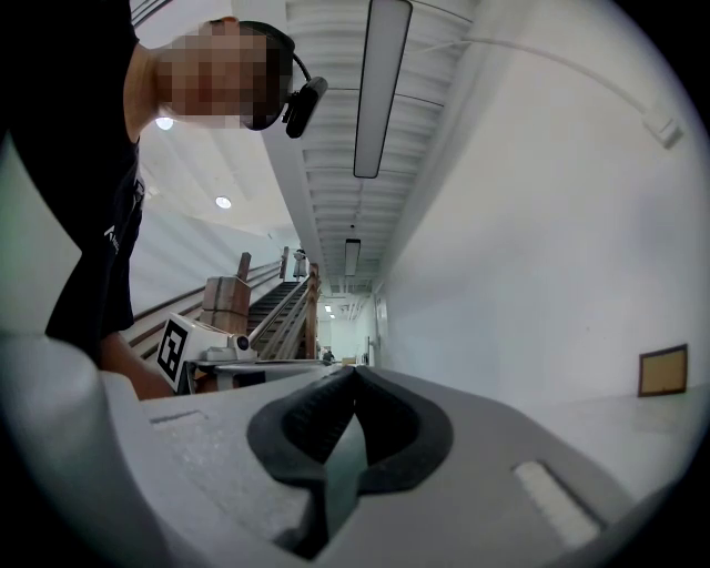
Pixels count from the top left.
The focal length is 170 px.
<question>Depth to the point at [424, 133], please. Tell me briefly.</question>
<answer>From the lens, the point at [424, 133] is about 123.5 cm away.</answer>
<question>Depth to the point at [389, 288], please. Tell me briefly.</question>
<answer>From the lens, the point at [389, 288] is about 307.9 cm away.</answer>
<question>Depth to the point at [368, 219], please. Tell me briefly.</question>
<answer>From the lens, the point at [368, 219] is about 250.1 cm away.</answer>
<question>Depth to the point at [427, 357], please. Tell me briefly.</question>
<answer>From the lens, the point at [427, 357] is about 151.7 cm away.</answer>
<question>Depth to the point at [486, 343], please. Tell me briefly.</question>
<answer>From the lens, the point at [486, 343] is about 79.4 cm away.</answer>
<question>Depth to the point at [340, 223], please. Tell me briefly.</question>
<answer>From the lens, the point at [340, 223] is about 257.0 cm away.</answer>
